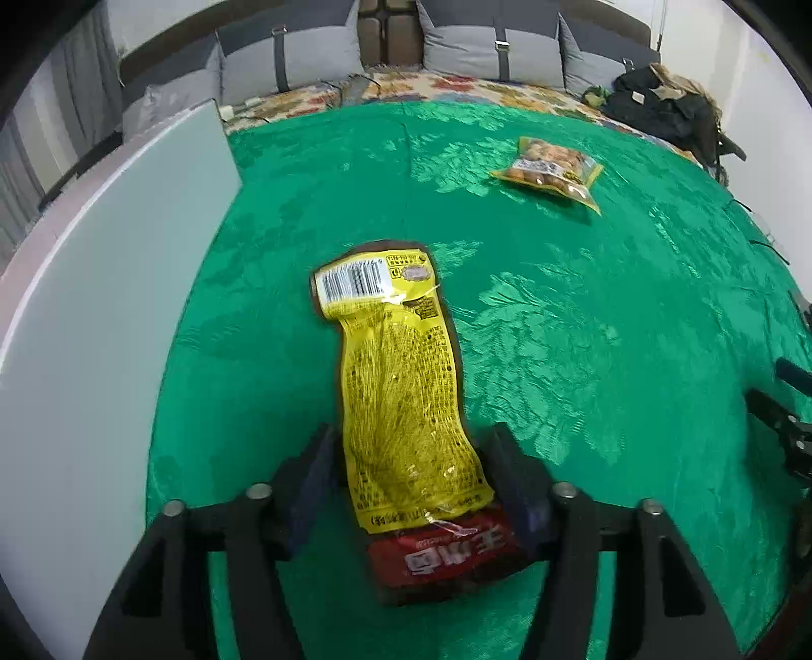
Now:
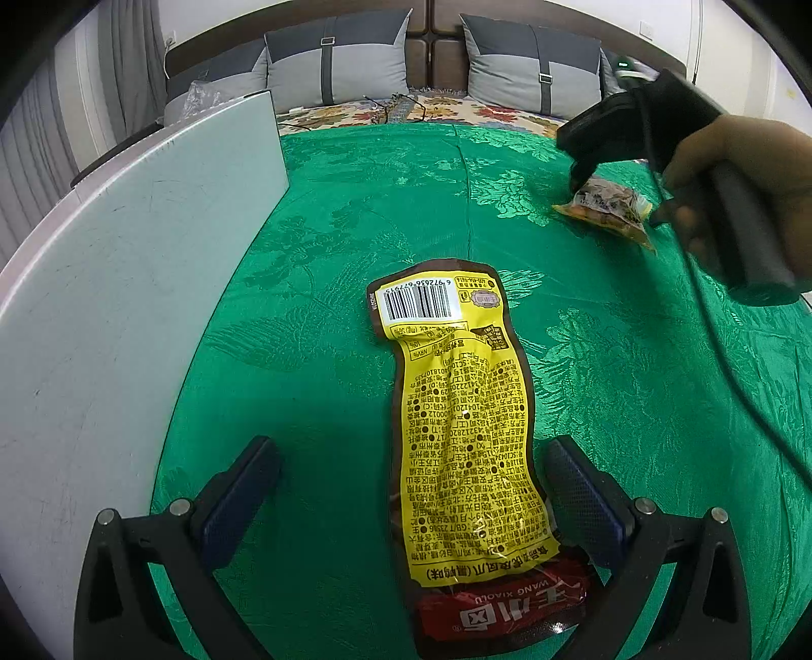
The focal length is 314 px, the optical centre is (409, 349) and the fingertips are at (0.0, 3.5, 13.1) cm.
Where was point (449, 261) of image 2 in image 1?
[381, 242]
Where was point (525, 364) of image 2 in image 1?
[452, 329]
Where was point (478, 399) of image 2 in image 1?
[407, 363]
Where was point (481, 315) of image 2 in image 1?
[412, 288]
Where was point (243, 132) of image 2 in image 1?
[191, 145]
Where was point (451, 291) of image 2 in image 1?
[382, 269]
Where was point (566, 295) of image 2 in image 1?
[501, 260]
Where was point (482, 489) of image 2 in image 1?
[413, 441]
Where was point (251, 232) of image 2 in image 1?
[209, 235]
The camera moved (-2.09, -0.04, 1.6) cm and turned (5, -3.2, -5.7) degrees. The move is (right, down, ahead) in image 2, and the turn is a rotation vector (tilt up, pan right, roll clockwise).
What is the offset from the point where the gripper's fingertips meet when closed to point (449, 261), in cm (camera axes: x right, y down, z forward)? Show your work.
Same point in image 1: (381, 242)
Lens distortion: small
Without the rotation = (381, 242) rotated by (-5, 3.2, 5.7) degrees = (408, 271)
Parallax in x = 408 - 449 = -41 px
Pixels from centre = 408 - 409 = -1 px
Depth = (focal length * move right - pixels from centre * move ahead) / parallax = (314 * (-2.09) - (-1) * 1.6) / (-41) = (-656.26 - (-1.6)) / (-41) = -654.66 / (-41) = 16.0 cm
Right of the camera = (x - centre x) * depth / focal length = (449 - 409) * 16.0 / 314 = 2.0 cm
Down from the camera = (y - centre y) * depth / focal length = (261 - 349) * 16.0 / 314 = -4.5 cm
From the fingertips = (right, down, depth) - fingertips = (2.0, -4.5, 16.0) - (0.0, 3.5, 13.1) = (2.0, -8.0, 2.9) cm
Is that point where the fingertips would close? no
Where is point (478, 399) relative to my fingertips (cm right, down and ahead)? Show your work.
Same point in image 1: (407, 363)
Lens distortion: small
Without the rotation = (407, 363) rotated by (-5, 3.2, 5.7) degrees = (422, 391)
Parallax in x = 422 - 478 = -56 px
Pixels from centre = 422 - 409 = 13 px
Depth = (focal length * move right - pixels from centre * move ahead) / parallax = (314 * (-2.09) - 13 * 1.6) / (-56) = (-656.26 - 20.8) / (-56) = -677.06 / (-56) = 12.1 cm
Right of the camera = (x - centre x) * depth / focal length = (478 - 409) * 12.1 / 314 = 2.7 cm
Down from the camera = (y - centre y) * depth / focal length = (399 - 349) * 12.1 / 314 = 1.9 cm
From the fingertips = (right, down, depth) - fingertips = (2.7, 1.9, 12.1) - (0.0, 3.5, 13.1) = (2.7, -1.6, -1.0) cm
Is that point where the fingertips would close? maybe
